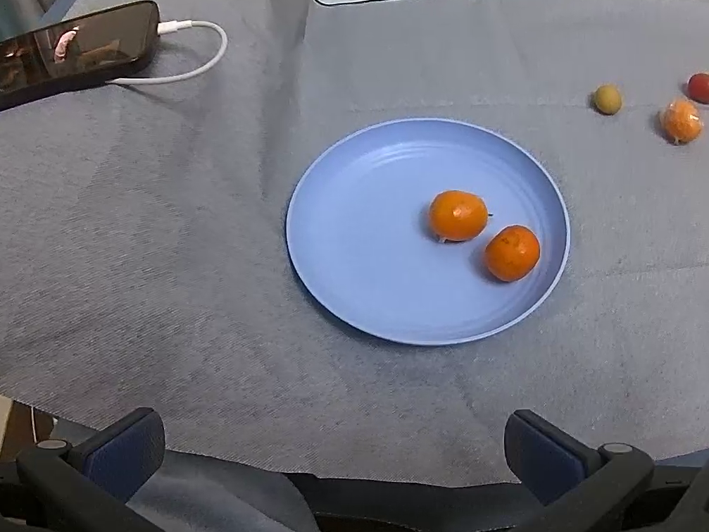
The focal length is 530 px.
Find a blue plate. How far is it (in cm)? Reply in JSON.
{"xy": [366, 253], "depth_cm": 37.0}
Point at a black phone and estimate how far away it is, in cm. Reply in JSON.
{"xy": [80, 53], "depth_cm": 28.2}
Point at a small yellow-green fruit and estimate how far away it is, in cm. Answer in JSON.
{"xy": [608, 100], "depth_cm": 42.0}
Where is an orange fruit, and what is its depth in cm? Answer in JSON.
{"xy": [515, 250], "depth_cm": 32.5}
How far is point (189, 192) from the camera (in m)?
0.306
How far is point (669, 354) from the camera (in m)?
0.309
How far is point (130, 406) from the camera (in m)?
0.235
